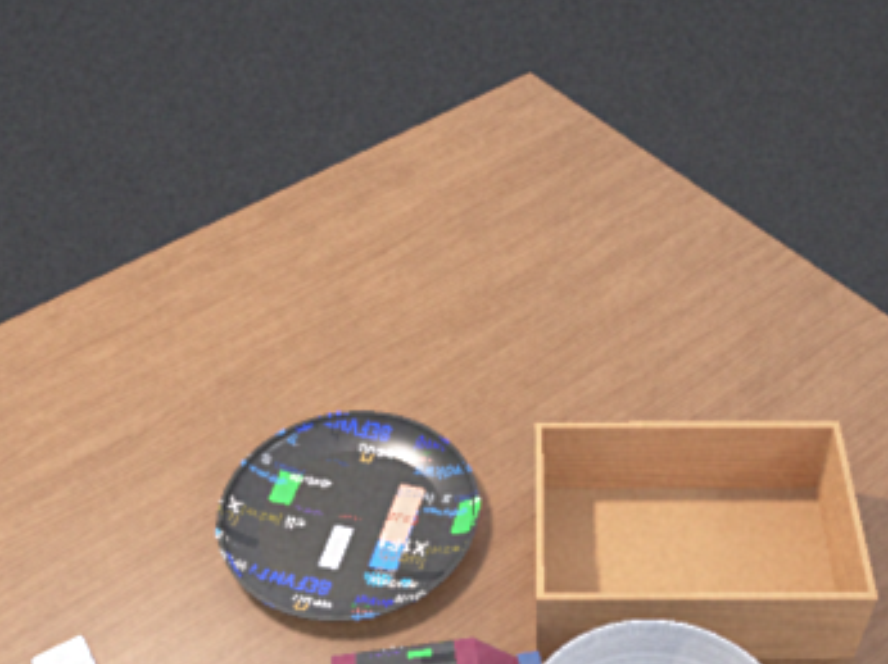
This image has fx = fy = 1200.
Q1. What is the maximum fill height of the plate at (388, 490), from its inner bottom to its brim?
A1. 15 millimetres.

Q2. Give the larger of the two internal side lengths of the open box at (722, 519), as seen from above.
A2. 199 millimetres.

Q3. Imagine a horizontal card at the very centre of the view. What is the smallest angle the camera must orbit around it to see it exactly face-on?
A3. 46°.

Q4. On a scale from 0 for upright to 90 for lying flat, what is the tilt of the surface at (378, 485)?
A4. 90°.

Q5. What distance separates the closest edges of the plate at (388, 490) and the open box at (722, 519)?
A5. 39 millimetres.

